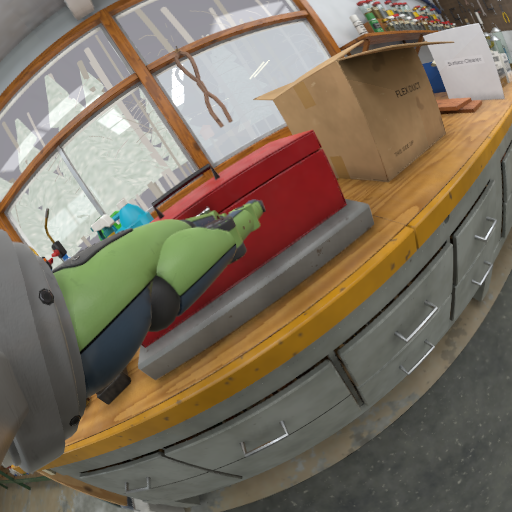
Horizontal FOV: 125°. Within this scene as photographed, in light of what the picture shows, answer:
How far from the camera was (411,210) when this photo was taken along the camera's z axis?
32.1cm

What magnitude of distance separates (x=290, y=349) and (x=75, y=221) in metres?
9.933

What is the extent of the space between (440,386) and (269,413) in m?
0.741

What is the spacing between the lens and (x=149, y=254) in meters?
0.078

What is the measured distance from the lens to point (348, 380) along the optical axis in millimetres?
447

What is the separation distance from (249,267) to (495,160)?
2.731ft

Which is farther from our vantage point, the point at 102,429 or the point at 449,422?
the point at 449,422

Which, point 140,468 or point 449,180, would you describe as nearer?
point 449,180

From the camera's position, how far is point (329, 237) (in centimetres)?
32.1

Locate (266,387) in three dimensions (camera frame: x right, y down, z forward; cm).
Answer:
(1.8, 22.6, 36.1)

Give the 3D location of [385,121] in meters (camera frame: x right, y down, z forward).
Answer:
(0.268, -0.279, 0.381)

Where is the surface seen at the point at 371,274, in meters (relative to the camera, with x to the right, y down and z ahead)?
(0.153, 0.024, 0.286)

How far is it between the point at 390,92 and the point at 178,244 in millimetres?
548

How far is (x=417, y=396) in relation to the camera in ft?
2.084

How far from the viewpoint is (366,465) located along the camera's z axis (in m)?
0.529

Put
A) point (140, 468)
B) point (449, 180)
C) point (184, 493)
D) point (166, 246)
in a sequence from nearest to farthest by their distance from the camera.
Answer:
1. point (166, 246)
2. point (449, 180)
3. point (140, 468)
4. point (184, 493)

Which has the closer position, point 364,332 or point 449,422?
point 364,332

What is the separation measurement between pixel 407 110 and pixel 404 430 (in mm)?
995

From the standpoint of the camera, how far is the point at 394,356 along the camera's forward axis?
1.483ft

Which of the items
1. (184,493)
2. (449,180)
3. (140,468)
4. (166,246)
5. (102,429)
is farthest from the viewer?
(184,493)

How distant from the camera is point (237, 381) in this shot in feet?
0.907

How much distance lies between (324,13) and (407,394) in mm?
2163

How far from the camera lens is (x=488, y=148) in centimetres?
31.9
